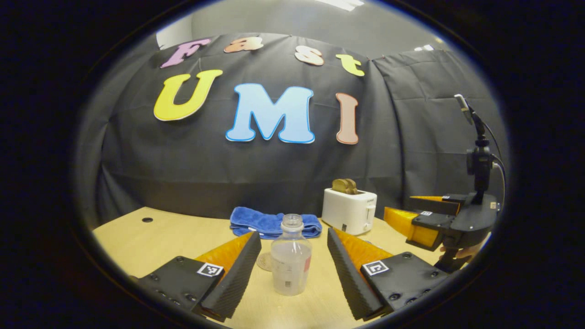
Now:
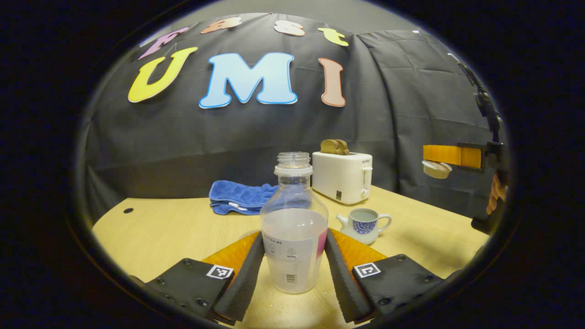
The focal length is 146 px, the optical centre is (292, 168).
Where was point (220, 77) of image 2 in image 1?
[245, 110]
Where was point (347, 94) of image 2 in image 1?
[360, 130]
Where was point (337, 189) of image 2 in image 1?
[343, 223]
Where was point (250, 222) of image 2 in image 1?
[265, 244]
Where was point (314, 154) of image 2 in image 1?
[326, 191]
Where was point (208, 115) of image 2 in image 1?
[233, 147]
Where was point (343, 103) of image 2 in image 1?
[355, 140]
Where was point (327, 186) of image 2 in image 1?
[335, 219]
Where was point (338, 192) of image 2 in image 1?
[344, 225]
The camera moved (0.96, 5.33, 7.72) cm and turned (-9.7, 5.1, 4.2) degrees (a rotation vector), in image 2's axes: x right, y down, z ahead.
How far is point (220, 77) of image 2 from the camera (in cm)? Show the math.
Match in image 1: (245, 110)
Lens distortion: too large to triangulate
Depth by eye ≈ 42.0 cm
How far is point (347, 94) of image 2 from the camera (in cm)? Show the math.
Match in image 1: (360, 130)
Lens distortion: too large to triangulate
Depth by eye ≈ 60.1 cm
